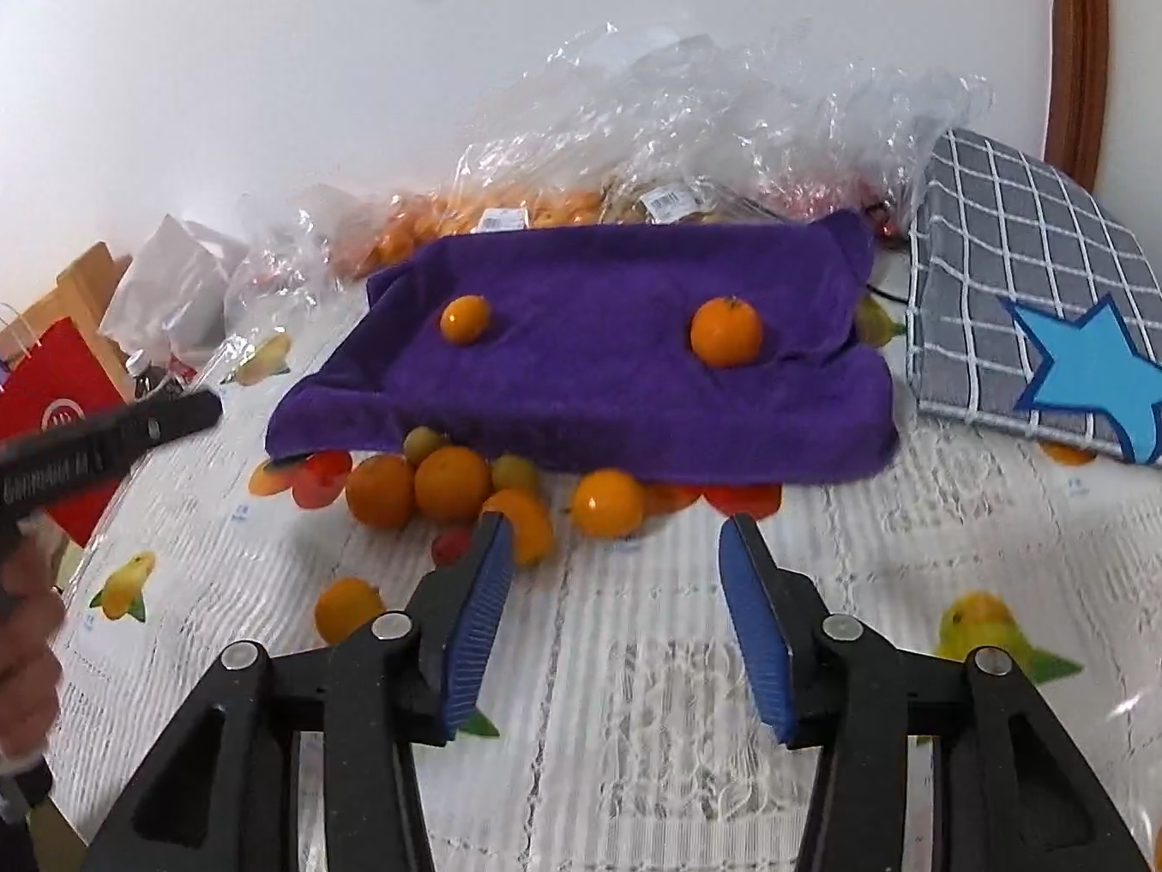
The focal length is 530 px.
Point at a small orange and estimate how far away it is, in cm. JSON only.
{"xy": [727, 328], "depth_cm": 28.8}
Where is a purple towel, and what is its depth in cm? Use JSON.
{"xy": [585, 374], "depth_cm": 32.1}
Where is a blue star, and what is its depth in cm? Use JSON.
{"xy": [1070, 366], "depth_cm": 23.7}
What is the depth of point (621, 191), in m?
0.446
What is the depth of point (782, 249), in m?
0.365
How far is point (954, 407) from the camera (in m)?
0.240
